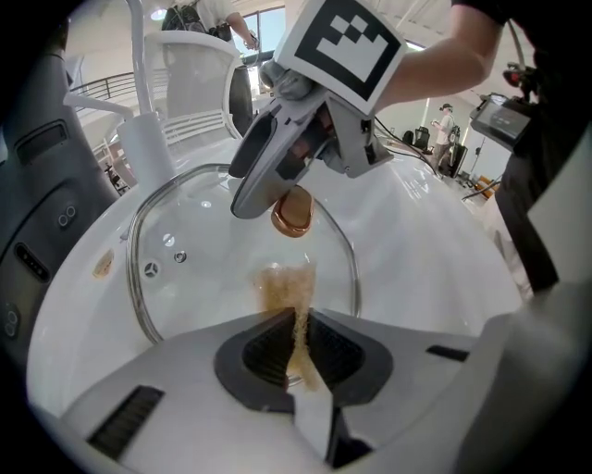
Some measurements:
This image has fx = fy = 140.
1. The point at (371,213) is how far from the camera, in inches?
9.5 in
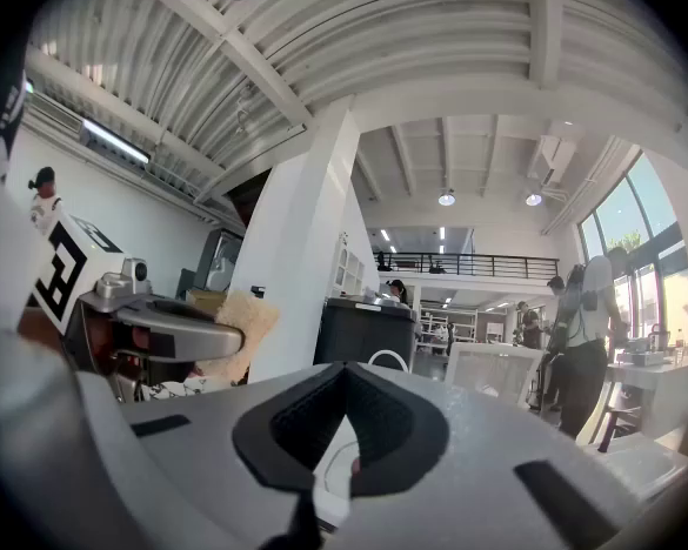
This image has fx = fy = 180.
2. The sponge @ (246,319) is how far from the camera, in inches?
5.6 in
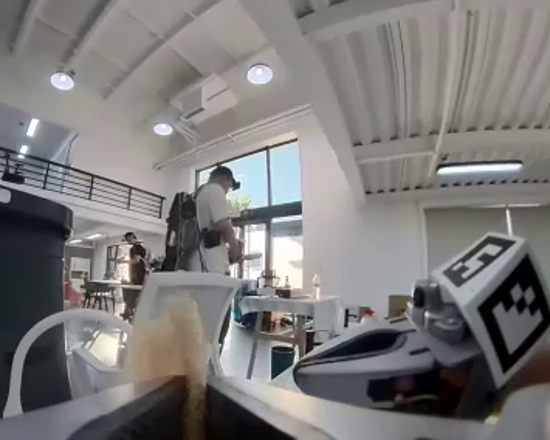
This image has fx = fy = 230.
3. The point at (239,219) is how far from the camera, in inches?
247.3 in
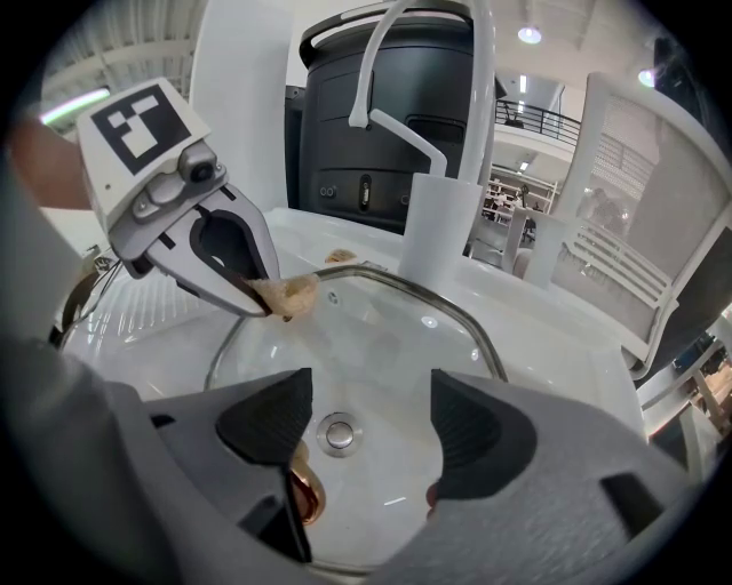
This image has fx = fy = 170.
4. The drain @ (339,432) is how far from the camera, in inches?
7.5 in
